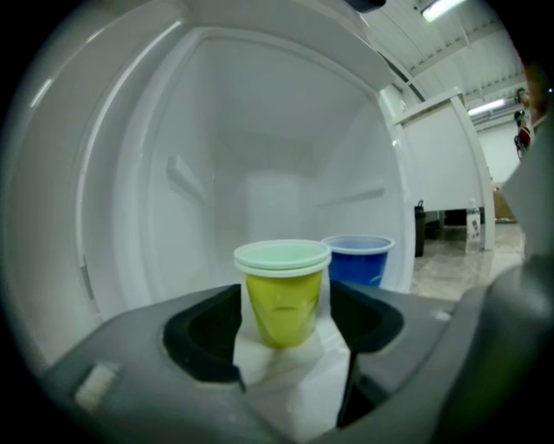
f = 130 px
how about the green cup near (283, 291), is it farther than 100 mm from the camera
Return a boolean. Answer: false
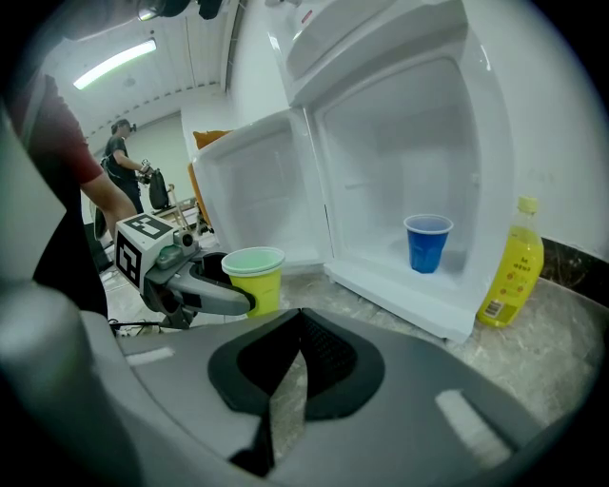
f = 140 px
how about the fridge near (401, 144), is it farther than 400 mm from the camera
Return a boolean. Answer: false
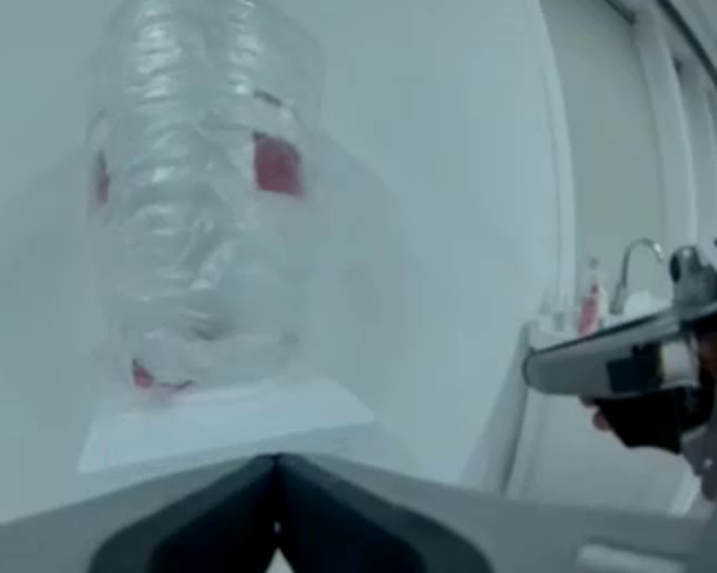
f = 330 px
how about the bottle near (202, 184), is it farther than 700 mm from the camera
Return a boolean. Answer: false
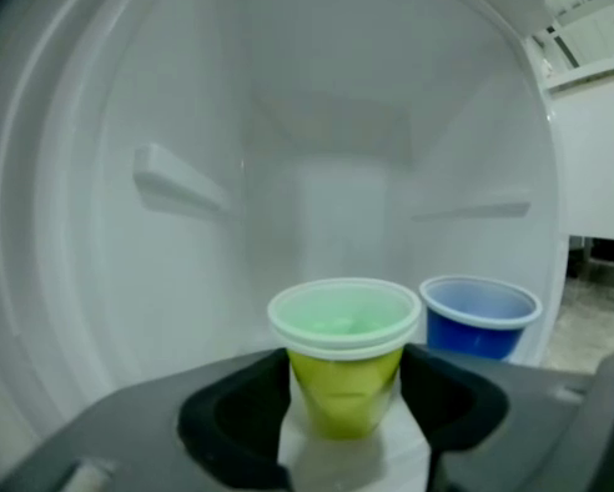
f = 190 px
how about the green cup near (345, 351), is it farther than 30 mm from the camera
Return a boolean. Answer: true
